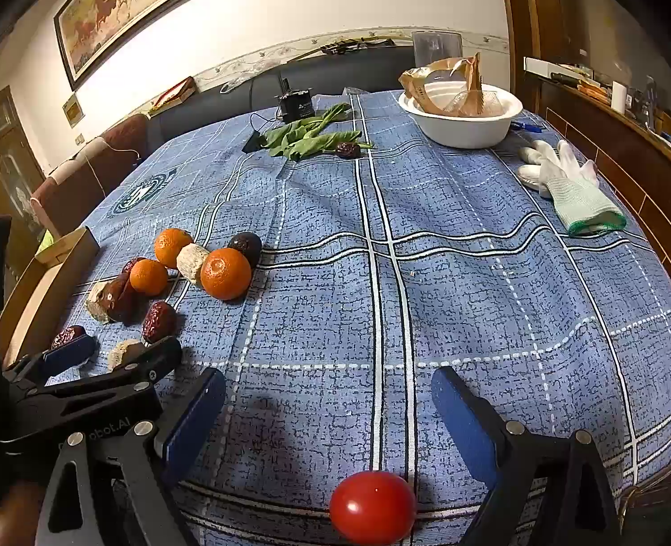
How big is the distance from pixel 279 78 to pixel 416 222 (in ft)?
4.197

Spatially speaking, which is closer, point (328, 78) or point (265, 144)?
point (265, 144)

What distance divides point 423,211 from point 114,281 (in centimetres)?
25.0

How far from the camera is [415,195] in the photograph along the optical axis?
213 millimetres

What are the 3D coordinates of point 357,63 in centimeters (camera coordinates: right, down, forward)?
(10.6, -94.5, 97.1)

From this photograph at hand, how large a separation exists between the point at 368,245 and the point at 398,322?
57mm

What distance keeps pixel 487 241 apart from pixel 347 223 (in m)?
0.098

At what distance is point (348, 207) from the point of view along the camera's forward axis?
21.3 cm

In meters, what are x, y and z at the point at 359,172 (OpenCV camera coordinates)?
(0.023, -0.097, 0.253)

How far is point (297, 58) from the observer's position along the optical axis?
108.0 cm

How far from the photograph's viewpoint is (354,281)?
0.158 m

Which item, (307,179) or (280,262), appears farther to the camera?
(307,179)

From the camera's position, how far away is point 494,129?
0.222m

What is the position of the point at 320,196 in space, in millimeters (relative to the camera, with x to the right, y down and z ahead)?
(-12, -65, 227)

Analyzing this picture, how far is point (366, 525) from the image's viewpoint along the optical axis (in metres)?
0.056

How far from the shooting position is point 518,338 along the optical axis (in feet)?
0.381

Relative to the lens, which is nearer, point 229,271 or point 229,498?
point 229,498

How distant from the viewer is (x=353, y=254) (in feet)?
0.556

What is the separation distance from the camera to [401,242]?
0.176 meters

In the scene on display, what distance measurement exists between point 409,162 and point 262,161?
0.593ft

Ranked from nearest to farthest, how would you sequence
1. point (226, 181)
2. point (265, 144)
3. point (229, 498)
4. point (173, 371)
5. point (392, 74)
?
point (229, 498)
point (173, 371)
point (226, 181)
point (265, 144)
point (392, 74)

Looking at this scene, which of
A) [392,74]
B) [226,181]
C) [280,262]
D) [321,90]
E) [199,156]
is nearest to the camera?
[280,262]

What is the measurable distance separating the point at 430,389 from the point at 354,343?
44 mm
